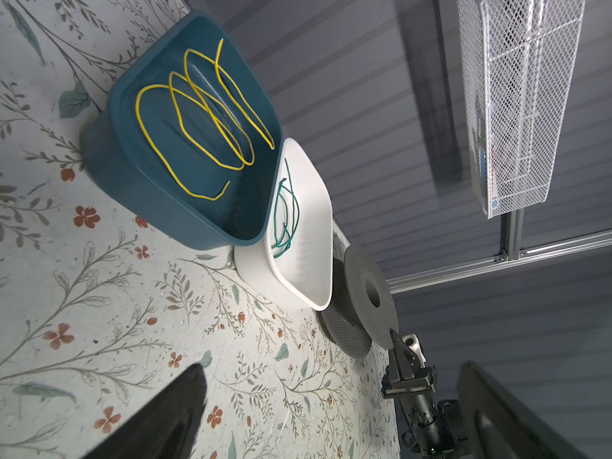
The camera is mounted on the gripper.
Would the basket at <519, 35> be right of centre in a horizontally flipped copy of this image?
Options: yes | no
-> no
Suppose a camera move to centre the basket at <519, 35> is too large. Which side of centre will the basket at <519, 35> end up on, right or left?
Options: left | right
-> left
